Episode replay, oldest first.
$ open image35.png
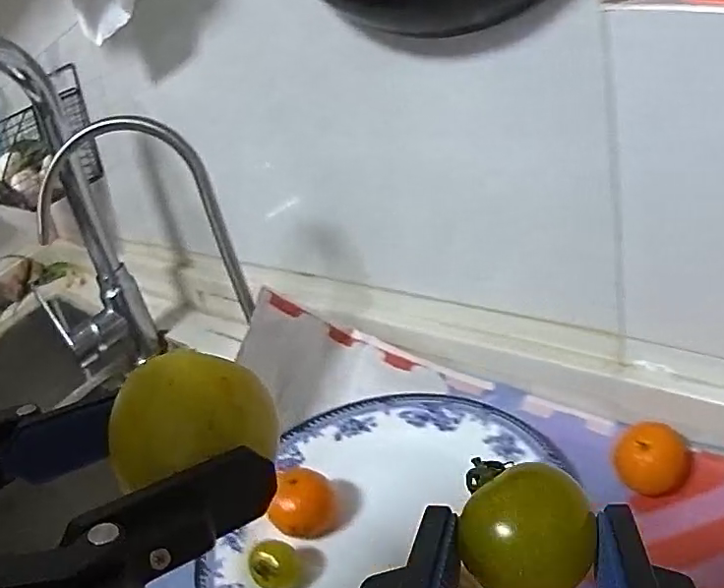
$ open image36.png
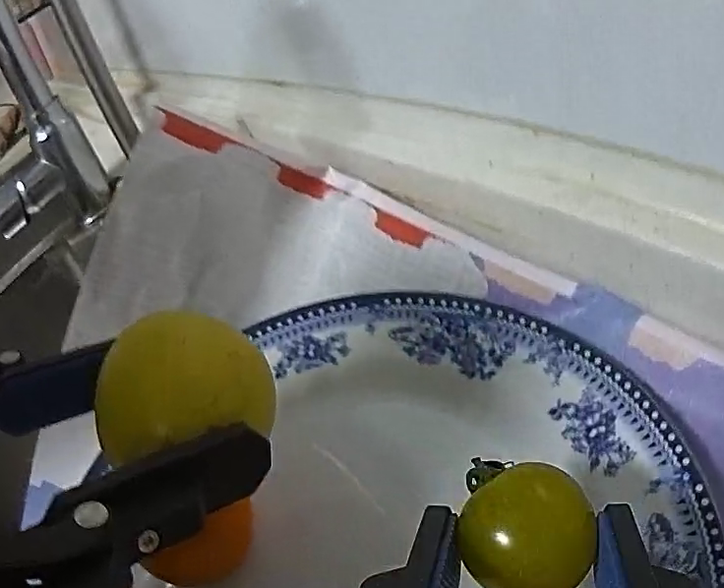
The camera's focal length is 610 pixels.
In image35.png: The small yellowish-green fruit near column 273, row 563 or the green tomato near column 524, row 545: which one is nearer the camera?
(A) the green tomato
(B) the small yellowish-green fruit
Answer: A
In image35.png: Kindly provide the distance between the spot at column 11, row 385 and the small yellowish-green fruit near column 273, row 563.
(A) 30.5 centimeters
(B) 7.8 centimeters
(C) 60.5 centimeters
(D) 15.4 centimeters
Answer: C
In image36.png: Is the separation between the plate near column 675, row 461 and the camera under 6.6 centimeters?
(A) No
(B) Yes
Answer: A
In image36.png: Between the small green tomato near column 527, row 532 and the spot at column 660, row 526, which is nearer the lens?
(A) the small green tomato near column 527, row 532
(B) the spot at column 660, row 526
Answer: A
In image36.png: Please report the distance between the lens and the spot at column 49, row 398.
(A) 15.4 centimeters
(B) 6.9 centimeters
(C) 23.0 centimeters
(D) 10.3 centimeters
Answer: A
